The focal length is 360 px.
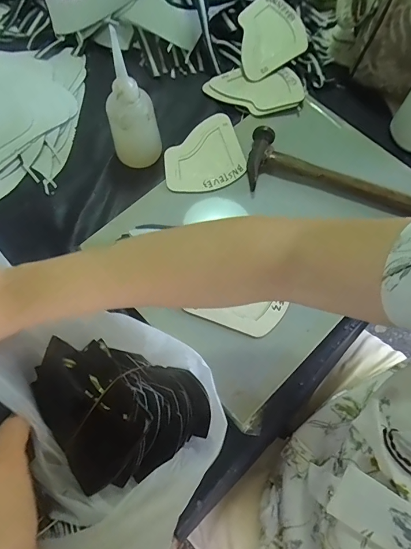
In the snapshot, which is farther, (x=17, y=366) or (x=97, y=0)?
(x=97, y=0)

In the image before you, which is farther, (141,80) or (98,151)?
(141,80)

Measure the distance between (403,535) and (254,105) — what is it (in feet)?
1.723

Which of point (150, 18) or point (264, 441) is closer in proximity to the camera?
point (264, 441)

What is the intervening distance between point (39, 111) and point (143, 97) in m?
0.188

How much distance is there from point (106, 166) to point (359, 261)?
39.6cm

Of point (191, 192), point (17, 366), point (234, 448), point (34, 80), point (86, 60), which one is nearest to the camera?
point (17, 366)

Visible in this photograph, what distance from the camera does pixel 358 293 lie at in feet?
0.832

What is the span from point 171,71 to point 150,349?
467 millimetres

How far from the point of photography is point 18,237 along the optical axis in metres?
0.473

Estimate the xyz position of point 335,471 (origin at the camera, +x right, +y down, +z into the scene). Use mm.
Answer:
(110, 167, 305)

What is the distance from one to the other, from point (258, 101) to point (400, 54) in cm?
21.4

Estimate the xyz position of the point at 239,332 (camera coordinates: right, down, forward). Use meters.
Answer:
(0.039, 0.066, 0.412)

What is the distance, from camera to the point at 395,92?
578 mm

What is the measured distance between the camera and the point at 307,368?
1.376 feet

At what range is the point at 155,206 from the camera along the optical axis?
47.3cm

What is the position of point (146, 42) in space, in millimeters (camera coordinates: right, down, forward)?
(-92, -364, 566)

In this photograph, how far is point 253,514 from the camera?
443mm

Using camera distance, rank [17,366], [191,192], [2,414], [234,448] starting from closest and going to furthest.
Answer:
[2,414] < [17,366] < [234,448] < [191,192]

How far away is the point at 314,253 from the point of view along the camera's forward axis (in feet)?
0.837

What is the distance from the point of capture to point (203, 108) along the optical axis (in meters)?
0.563

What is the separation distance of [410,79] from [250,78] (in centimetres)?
24.1

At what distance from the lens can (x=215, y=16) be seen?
0.567 metres
